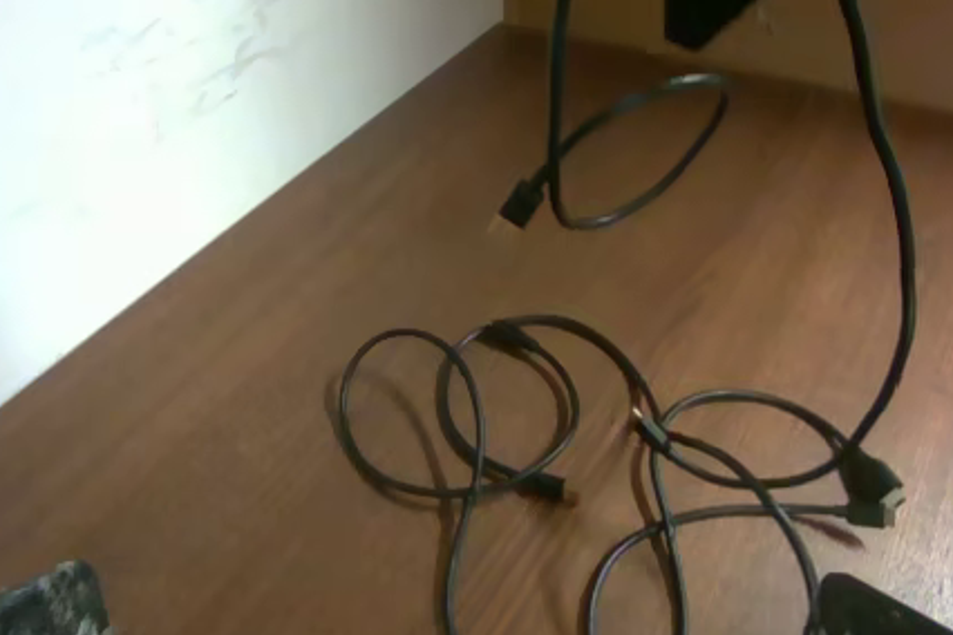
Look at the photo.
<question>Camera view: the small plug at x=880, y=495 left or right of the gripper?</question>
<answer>The small plug at x=880, y=495? right.</answer>
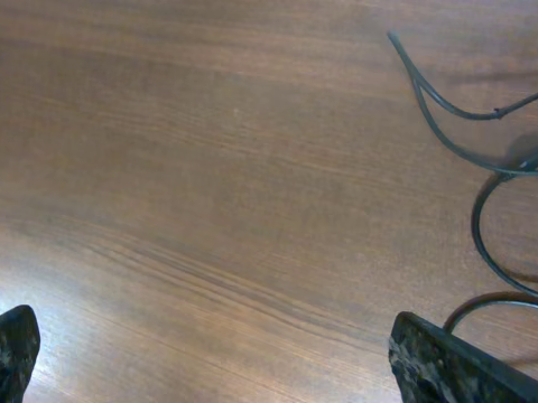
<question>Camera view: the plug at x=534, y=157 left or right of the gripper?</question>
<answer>The plug at x=534, y=157? right.</answer>
